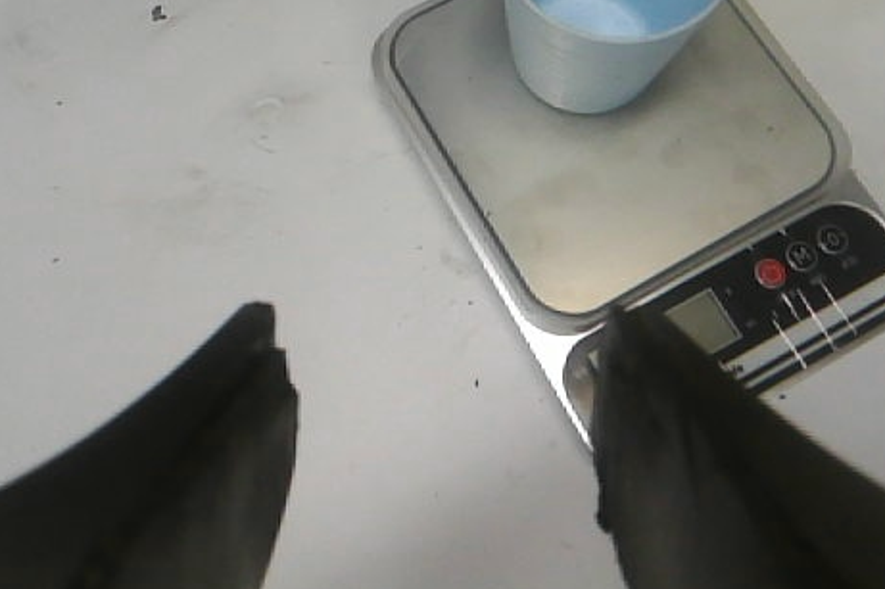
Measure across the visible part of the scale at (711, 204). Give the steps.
Actual size ≈ 14.5 cm
Edge pixels: (482, 264), (804, 81)
Size in pixels = sqrt((804 - 482)^2 + (264 - 81)^2) = 370 px
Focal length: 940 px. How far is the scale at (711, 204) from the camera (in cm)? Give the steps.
Distance = focal length * actual size / size in pixels = 940 * 14.5 / 370 = 36.8 cm
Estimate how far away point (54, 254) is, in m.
0.382
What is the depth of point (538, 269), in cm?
34.3
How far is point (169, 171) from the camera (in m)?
0.395
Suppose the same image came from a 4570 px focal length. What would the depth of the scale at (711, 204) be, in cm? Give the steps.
Distance = focal length * actual size / size in pixels = 4570 * 14.5 / 370 = 179.1 cm
